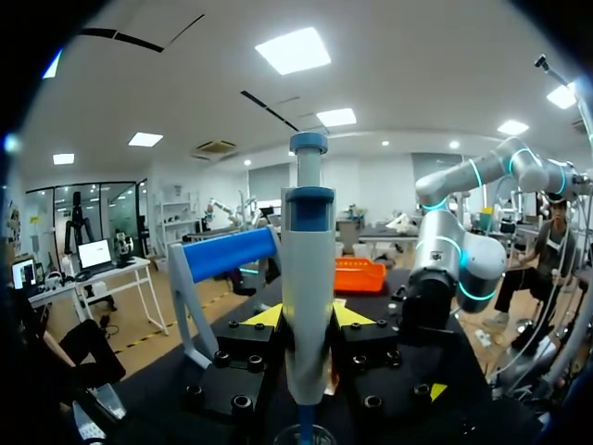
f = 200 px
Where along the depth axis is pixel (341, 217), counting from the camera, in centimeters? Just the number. 470.8
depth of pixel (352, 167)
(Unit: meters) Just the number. 5.213
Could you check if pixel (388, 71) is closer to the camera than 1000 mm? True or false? False.
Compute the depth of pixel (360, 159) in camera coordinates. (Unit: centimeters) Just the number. 512.3
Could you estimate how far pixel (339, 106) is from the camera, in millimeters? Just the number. 2589
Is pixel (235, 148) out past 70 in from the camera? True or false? True.
